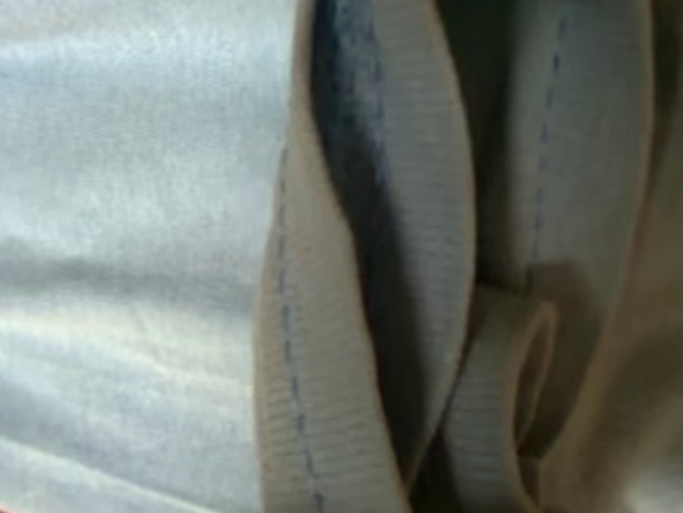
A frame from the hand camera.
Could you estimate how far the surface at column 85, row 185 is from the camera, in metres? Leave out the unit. 0.156
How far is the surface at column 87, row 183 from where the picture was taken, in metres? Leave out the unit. 0.155
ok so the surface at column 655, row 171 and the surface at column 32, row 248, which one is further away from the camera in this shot surface at column 32, row 248
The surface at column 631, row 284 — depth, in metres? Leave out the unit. 0.127
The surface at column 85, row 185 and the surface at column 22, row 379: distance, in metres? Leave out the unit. 0.054
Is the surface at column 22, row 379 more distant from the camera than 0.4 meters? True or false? false
